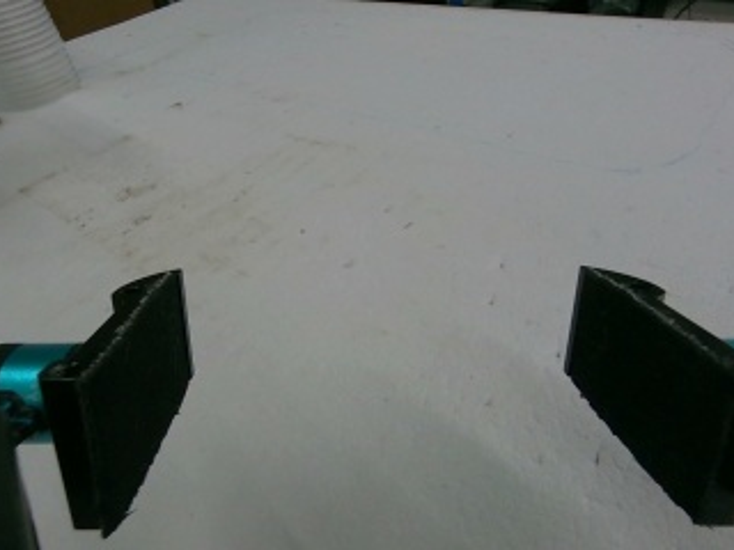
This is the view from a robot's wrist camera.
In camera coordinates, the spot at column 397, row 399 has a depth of 14.4cm.
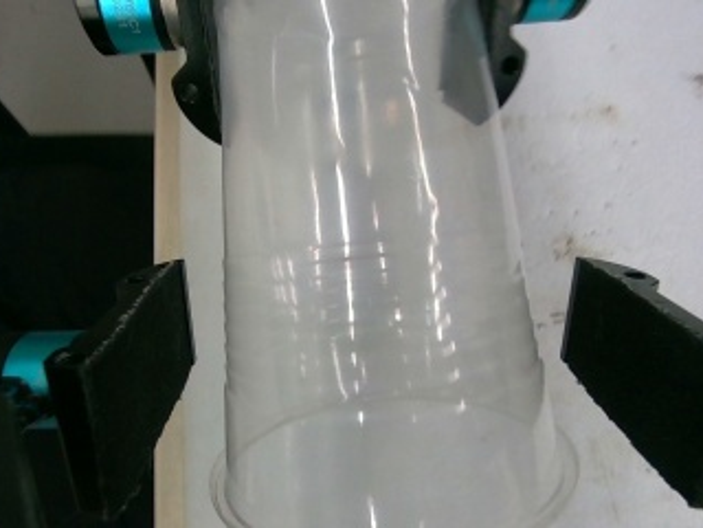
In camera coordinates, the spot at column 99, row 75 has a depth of 105.0cm.
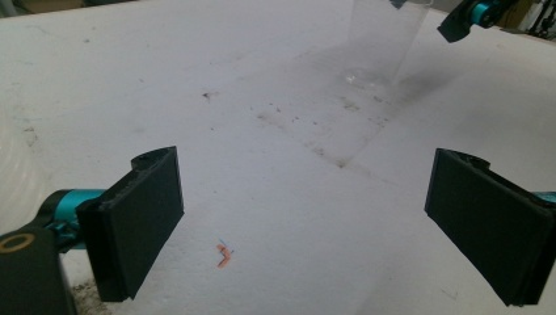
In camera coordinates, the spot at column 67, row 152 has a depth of 16.3cm.
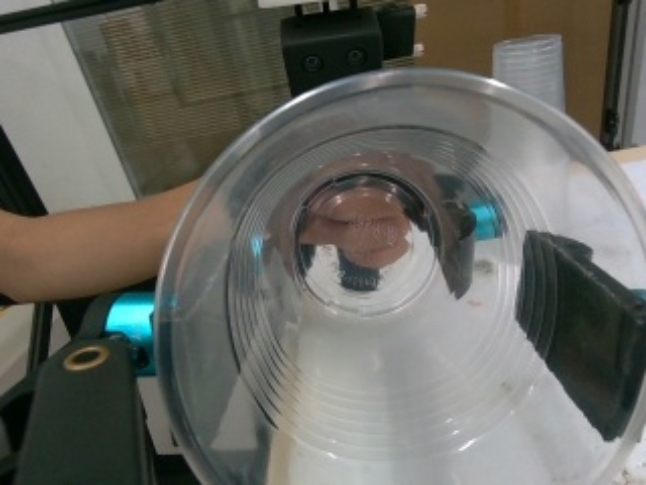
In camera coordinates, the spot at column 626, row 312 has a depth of 6.5cm.
